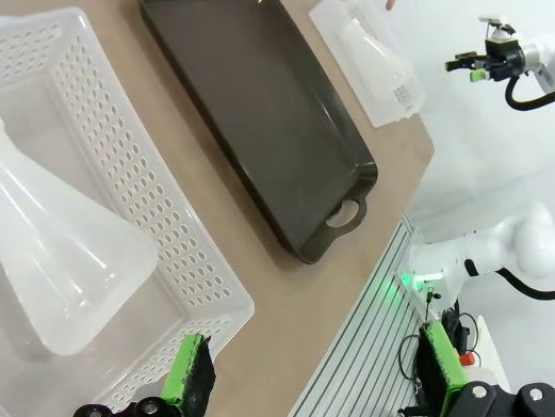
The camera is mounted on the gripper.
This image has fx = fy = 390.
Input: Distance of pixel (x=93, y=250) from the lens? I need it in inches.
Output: 8.4 inches
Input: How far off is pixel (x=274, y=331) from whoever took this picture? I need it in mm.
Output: 402 millimeters
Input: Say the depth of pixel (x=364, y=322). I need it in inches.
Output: 30.3 inches
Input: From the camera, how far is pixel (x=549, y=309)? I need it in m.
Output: 1.435 meters
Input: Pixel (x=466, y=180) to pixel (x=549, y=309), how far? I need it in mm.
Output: 741 millimeters
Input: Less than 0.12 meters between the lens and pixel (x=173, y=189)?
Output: no
